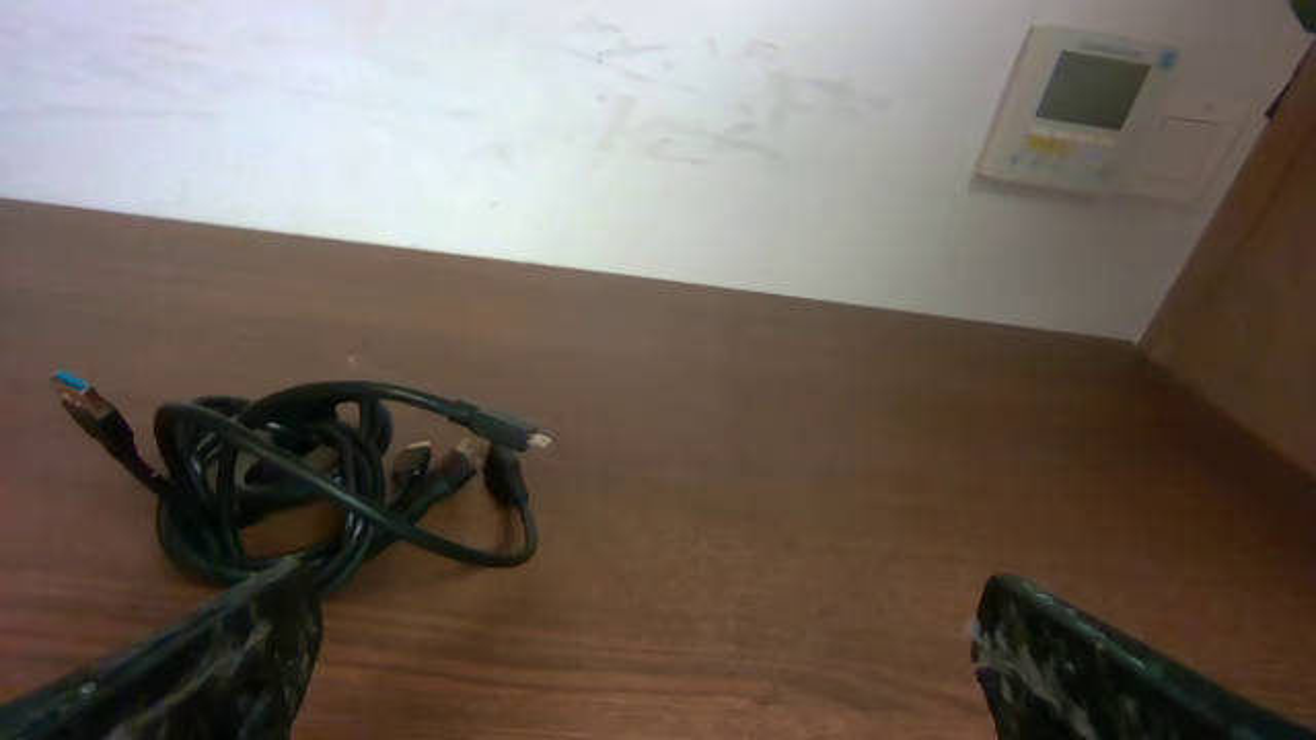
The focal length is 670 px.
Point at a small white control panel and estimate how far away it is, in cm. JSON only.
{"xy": [1088, 103], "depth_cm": 55.9}
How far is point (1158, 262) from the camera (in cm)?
64.7
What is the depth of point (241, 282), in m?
0.507
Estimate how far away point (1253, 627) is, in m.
0.356
